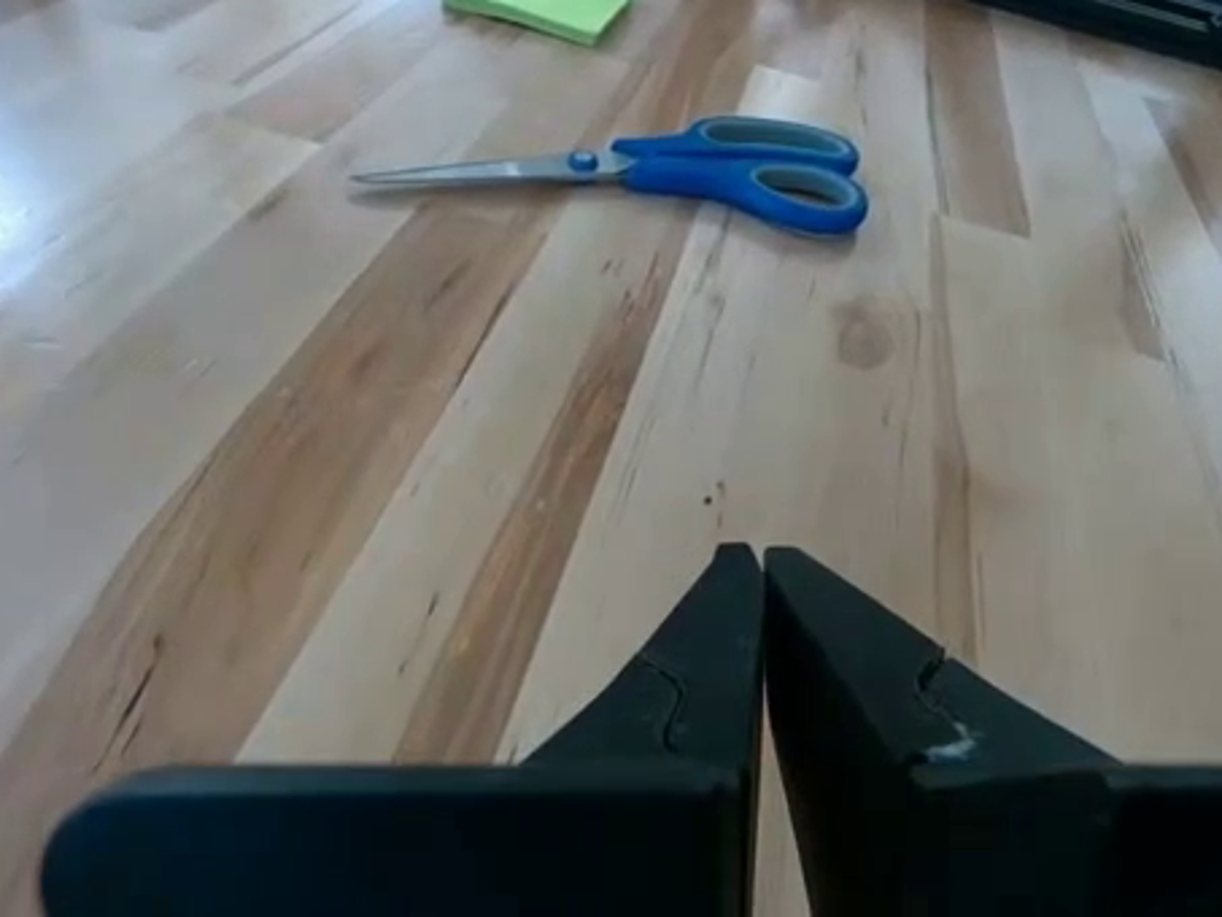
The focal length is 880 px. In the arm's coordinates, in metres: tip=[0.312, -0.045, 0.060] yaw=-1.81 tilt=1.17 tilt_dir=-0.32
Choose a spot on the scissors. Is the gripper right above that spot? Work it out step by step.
Scissors: at (772, 165)
Spot straight below the gripper: (670, 843)
Error right in the picture: about 0.029 m
Error up in the picture: about 0.247 m
Picture right, in the arm's axes = (cos(yaw), sin(yaw)) = (cos(-1.81), sin(-1.81)) = (-0.237, -0.972)
Picture up, in the arm's axes = (-sin(yaw), cos(yaw)) = (0.972, -0.237)
Move = error right * picture right + error up * picture up = 0.029 * (-0.237, -0.972) + 0.247 * (0.972, -0.237) = (0.233, -0.087) m
Target = tip + move = (0.312, -0.045) + (0.233, -0.087) = (0.545, -0.132) m
Distance to move = sqrt(0.233^2 + (-0.087)^2) = 0.249 m
Lined up (within 0.02 m)? 0.249 >= 0.02, so no
